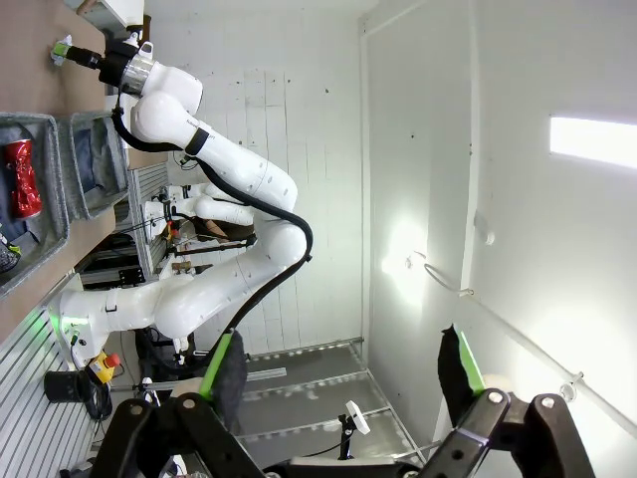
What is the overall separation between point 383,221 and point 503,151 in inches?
72.31

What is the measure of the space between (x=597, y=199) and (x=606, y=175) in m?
0.133

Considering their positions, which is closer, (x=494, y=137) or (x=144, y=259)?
(x=144, y=259)

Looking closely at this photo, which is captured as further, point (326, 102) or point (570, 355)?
point (326, 102)

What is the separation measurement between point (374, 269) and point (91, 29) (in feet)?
12.241

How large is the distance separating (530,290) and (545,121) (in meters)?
0.990

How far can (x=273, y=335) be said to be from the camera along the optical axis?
4.078m

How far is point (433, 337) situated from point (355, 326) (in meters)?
1.537

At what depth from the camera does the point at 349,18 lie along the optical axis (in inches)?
130.41

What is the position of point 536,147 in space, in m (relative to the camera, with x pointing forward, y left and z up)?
(1.749, -1.209, 0.551)

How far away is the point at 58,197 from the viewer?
495 mm

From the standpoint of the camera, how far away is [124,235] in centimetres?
204.9

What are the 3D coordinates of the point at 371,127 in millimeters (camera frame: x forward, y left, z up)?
(3701, -516, 1250)

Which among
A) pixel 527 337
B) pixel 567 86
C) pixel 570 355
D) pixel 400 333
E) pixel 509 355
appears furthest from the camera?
pixel 400 333

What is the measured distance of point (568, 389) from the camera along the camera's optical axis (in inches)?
58.49

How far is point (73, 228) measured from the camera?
667 millimetres

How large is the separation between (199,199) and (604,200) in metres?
2.127

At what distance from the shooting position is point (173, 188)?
2.384 metres

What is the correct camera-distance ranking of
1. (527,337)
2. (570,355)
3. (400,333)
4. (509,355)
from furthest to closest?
1. (400,333)
2. (509,355)
3. (527,337)
4. (570,355)

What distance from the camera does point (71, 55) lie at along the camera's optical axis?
503 millimetres

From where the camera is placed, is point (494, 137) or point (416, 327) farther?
point (416, 327)

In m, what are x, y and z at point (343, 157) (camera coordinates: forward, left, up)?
(3.756, -0.217, 0.926)

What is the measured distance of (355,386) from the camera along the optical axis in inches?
152.30
